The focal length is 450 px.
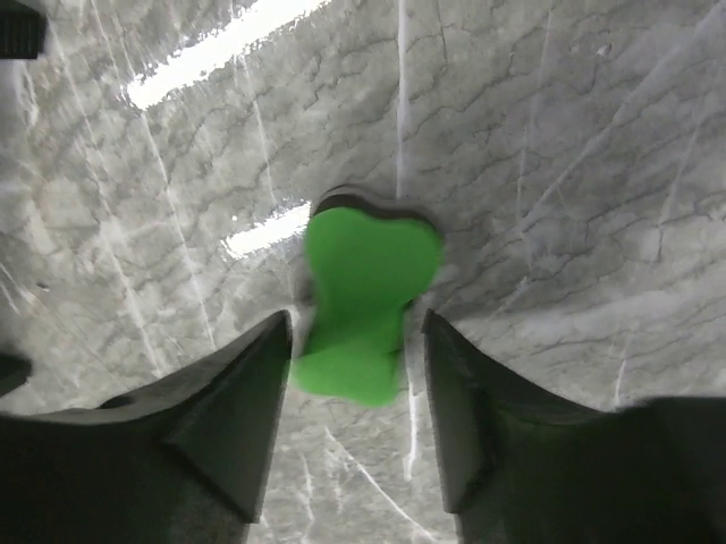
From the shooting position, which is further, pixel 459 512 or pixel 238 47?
pixel 238 47

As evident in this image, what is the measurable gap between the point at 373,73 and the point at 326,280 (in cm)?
5.7

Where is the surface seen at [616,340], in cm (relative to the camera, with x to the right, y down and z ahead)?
(8.3, 2.4, 15.1)

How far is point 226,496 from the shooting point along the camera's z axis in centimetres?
8.5

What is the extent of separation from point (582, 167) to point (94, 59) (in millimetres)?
137

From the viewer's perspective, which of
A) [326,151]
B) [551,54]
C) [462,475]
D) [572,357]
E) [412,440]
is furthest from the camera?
[412,440]

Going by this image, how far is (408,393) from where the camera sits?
0.580ft

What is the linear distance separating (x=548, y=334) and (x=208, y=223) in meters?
0.120

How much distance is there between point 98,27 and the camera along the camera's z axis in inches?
4.61

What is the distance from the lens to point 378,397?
0.491 feet

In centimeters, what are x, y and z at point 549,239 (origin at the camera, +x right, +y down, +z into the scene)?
(5.3, -0.9, 13.4)

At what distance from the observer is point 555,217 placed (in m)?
0.130

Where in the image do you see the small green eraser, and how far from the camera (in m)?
[361,283], 0.127 m

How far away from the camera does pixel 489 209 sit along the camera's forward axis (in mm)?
131

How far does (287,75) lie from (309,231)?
42 millimetres

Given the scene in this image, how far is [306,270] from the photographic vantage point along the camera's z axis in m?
0.151

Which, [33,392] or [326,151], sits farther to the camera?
[33,392]

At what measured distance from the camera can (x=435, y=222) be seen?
0.136 m
